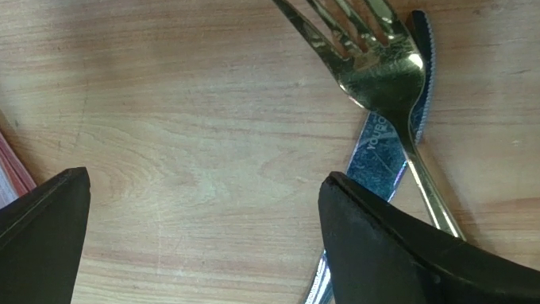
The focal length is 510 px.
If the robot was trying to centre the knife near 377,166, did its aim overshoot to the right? No
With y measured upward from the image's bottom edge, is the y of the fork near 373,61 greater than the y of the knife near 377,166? Yes
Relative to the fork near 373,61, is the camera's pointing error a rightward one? No
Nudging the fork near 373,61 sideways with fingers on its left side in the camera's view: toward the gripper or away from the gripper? Away from the gripper
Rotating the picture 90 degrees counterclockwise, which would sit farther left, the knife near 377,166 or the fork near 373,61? The fork
